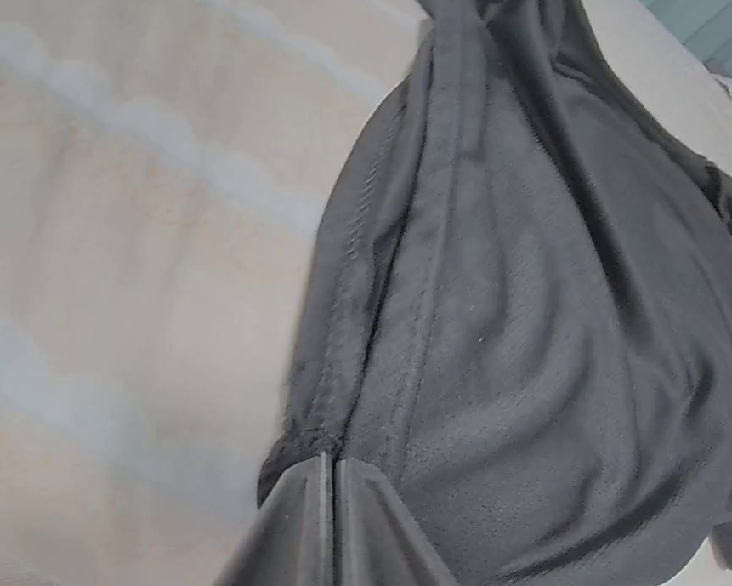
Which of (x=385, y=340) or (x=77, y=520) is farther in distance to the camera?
(x=385, y=340)

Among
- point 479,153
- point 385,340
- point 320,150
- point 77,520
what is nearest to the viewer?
point 77,520

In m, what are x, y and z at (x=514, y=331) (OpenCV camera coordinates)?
(0.049, 0.013, 0.144)

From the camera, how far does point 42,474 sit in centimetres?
8.0

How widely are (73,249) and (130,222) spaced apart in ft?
0.054

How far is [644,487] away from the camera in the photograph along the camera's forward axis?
15.3 cm

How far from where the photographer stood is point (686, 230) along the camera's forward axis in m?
0.279

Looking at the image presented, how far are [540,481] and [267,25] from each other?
0.633 feet

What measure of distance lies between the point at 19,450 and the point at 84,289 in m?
0.040

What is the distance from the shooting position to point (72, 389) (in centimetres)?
8.6

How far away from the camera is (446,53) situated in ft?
0.567

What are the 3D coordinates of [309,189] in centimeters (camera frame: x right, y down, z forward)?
(-1.8, -3.2, 13.5)

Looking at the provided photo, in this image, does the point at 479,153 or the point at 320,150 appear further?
the point at 479,153

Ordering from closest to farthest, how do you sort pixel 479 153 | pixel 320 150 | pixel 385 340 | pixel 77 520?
pixel 77 520 < pixel 385 340 < pixel 320 150 < pixel 479 153

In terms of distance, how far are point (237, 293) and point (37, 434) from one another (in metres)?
0.059

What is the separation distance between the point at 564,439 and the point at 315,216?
0.110m

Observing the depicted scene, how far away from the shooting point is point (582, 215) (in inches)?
7.80

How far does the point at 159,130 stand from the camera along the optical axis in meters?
0.116

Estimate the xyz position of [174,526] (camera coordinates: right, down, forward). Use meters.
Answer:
(-0.042, 0.054, 0.090)

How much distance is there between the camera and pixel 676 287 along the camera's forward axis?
0.740ft

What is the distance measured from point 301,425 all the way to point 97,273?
0.063 m

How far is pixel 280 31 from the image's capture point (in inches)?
6.13
